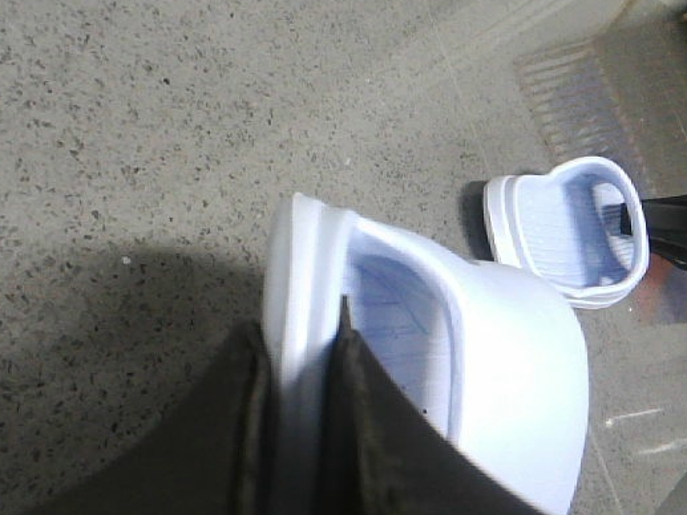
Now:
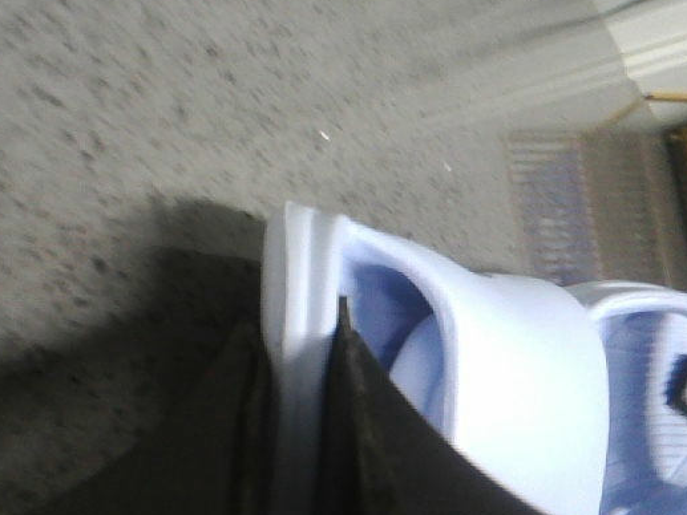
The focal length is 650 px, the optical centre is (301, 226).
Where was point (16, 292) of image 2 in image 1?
[54, 238]
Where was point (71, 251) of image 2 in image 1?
[82, 211]
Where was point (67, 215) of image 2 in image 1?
[74, 191]
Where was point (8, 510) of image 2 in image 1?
[79, 353]
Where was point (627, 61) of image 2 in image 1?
out of view
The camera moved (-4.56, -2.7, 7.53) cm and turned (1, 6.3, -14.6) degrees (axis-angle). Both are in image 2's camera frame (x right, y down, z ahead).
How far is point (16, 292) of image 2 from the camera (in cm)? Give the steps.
Same point in image 1: (54, 238)
Lens distortion: small
Without the rotation = (54, 238) rotated by (-1, -6.3, 14.6) degrees = (-27, 175)
Disparity in y = 175 − 292 = -117 px
Pixels from centre = 175 − 226 = -51 px
Depth = (focal length × move down − pixels from centre × move ahead) ÷ disparity = (650 × (-2.7) − (-51) × 7.53) ÷ (-117) = (-1755 − (-384.03)) ÷ (-117) = -1370.97 ÷ (-117) = 11.7 cm
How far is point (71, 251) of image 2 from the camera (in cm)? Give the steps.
Same point in image 1: (82, 211)
Lens distortion: small
Without the rotation = (82, 211) rotated by (-1, -6.3, 14.6) degrees = (10, 155)
Disparity in y = 155 − 251 = -96 px
Pixels from centre = 155 − 226 = -71 px
Depth = (focal length × move down − pixels from centre × move ahead) ÷ disparity = (650 × (-2.7) − (-71) × 7.53) ÷ (-96) = (-1755 − (-534.63)) ÷ (-96) = -1220.37 ÷ (-96) = 12.7 cm
